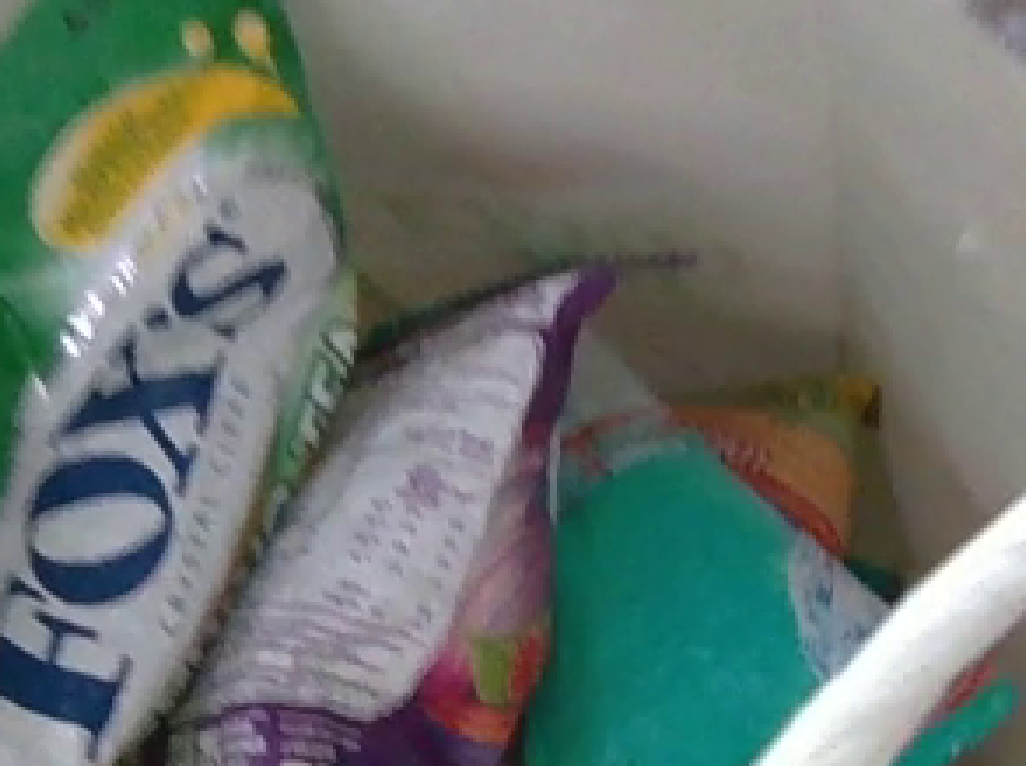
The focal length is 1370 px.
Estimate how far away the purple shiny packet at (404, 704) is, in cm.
20.2
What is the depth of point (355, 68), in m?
0.19
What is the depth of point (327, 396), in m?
0.20
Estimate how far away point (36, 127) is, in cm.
16.6
